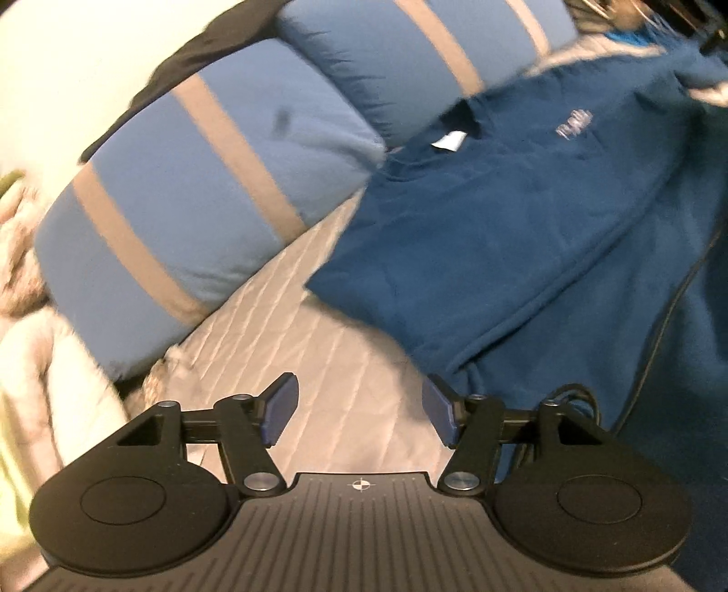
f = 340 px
Input: Estimate the camera's range to point column 229, row 288. (Unit: inches)
Output: 18.6 inches
Input: Distance of point column 276, row 207 from camera < 35 inches?
Output: yes
Input: Please report the distance between the lens and point column 326, row 68. (Unit: inches)
Output: 16.6 inches
